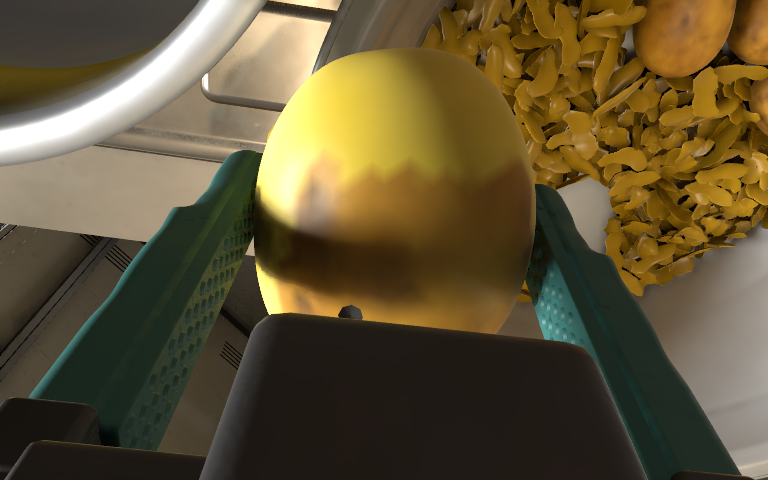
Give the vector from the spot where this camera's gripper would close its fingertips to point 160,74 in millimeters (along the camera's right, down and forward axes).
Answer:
(-85, -48, 42)

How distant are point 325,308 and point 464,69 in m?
0.061

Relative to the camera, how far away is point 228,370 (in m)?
1.287

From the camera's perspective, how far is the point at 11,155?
8.98 inches

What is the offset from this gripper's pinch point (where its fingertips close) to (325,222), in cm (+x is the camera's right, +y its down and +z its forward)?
(-1.5, 1.0, -4.9)

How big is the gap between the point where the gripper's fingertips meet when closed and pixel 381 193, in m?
0.053

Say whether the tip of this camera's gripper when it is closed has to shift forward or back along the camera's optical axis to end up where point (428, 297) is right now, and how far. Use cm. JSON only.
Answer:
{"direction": "back", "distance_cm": 4.3}

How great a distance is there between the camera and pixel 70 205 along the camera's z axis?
51.1 centimetres

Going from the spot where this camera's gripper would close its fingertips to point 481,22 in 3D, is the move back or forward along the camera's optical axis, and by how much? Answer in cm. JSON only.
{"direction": "forward", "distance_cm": 21.9}

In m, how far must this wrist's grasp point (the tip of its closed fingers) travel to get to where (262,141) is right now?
0.330

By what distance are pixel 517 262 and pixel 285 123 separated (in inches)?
2.41

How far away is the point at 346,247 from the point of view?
0.120 m

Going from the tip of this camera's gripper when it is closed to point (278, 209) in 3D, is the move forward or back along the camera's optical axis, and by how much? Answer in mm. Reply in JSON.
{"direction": "back", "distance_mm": 43}

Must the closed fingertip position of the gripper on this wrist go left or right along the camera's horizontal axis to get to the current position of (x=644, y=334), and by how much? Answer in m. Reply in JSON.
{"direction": "right", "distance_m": 0.047}

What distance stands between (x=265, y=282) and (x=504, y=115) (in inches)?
2.73

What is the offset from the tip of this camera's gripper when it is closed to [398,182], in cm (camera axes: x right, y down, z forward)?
(0.0, 0.2, -5.4)

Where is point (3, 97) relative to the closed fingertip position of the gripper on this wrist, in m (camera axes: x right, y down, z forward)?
(-0.171, -0.049, 0.084)

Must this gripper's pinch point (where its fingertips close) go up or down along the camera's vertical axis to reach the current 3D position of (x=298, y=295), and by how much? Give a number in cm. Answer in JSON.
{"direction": "down", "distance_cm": 2.7}

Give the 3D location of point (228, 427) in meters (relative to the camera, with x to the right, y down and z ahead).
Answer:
(-0.011, 0.013, 0.040)

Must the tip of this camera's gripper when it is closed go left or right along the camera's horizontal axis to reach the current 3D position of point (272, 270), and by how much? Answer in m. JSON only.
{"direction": "left", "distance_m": 0.029}
